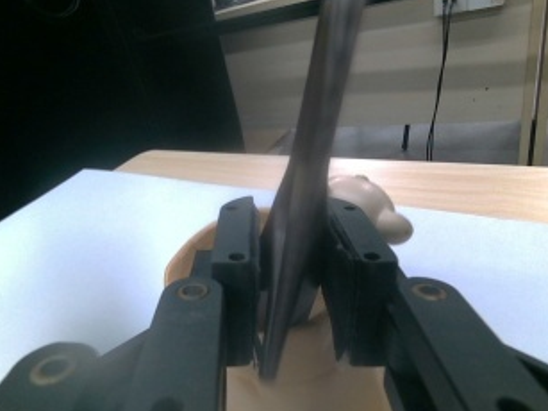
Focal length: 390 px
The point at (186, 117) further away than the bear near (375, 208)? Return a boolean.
true
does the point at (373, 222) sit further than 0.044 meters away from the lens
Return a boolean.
true
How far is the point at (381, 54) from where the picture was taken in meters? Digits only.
1.3
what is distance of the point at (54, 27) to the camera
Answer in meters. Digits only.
1.2
